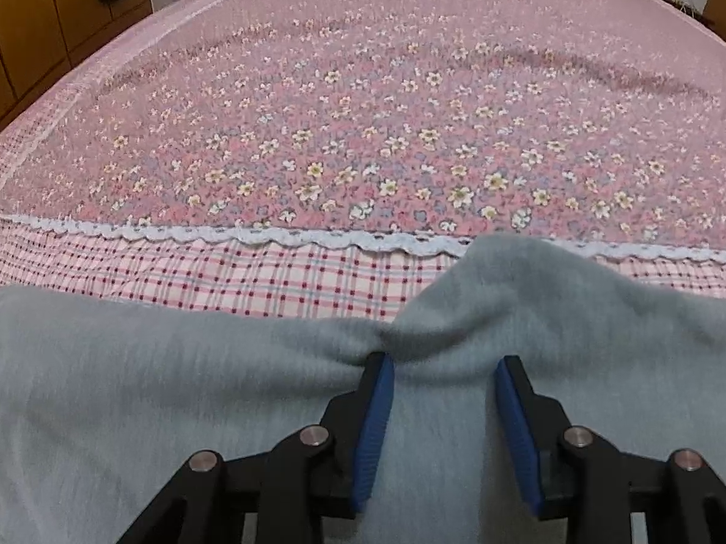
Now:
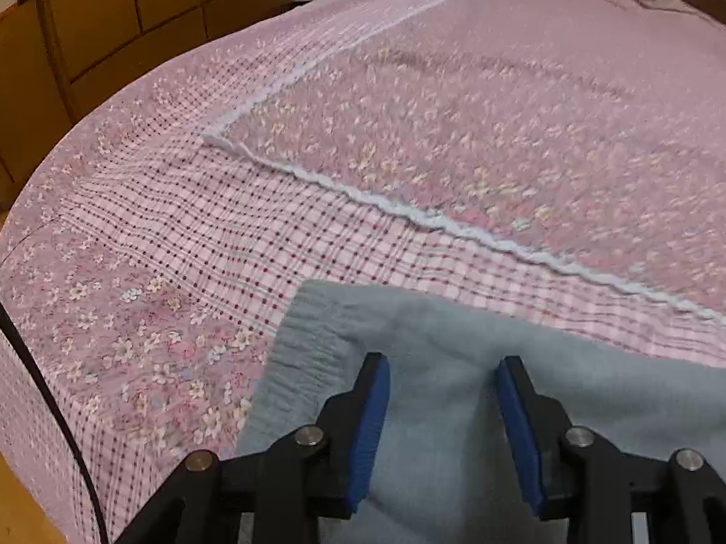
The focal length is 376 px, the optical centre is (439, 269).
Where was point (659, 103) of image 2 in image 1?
[403, 19]
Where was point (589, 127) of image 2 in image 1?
[263, 74]
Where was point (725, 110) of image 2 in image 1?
[529, 9]
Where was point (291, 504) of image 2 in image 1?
on the gripper
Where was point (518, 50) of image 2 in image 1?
[252, 22]
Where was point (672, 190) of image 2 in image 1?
[338, 103]
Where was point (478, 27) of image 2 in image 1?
[233, 13]
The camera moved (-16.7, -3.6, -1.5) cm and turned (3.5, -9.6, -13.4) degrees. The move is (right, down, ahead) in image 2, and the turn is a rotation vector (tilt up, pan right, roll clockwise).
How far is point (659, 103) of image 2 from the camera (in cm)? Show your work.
Same point in image 1: (403, 19)
Lens distortion: too large to triangulate
Estimated depth ≈ 32.7 cm
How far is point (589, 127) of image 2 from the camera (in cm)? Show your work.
Same point in image 1: (263, 74)
Lens distortion: too large to triangulate
Estimated depth ≈ 25.7 cm
